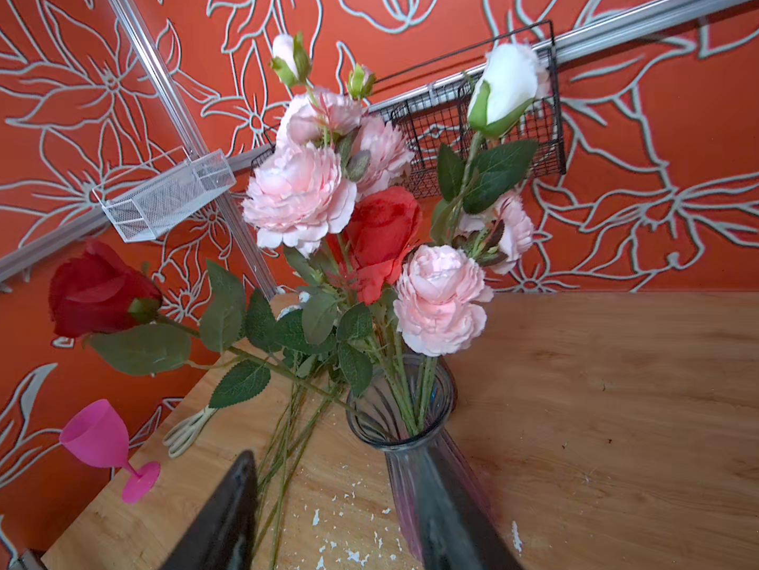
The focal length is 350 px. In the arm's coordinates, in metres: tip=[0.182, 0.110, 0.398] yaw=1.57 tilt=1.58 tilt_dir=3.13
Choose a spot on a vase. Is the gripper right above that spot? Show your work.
Vase: pixel (392, 414)
Going straight down, the gripper lands: below the picture
Offset right in the picture ≈ -0.022 m
Offset up in the picture ≈ 0.194 m
Picture right, in the arm's axes = (cos(yaw), sin(yaw)) = (cos(1.57), sin(1.57)) = (0.001, 1.000)
Picture up, in the arm's axes = (-sin(yaw), cos(yaw)) = (-1.000, 0.001)
Move = offset right × picture right + offset up × picture up = -0.022 × (0.001, 1.000) + 0.194 × (-1.000, 0.001) = (-0.194, -0.022) m
Target = tip + move = (0.182, 0.110) + (-0.194, -0.022) = (-0.012, 0.088) m
Length of the move = √((-0.194)² + (-0.022)²) = 0.195 m
Lined up (within 0.02 m)? 0.195 ≥ 0.02, so no
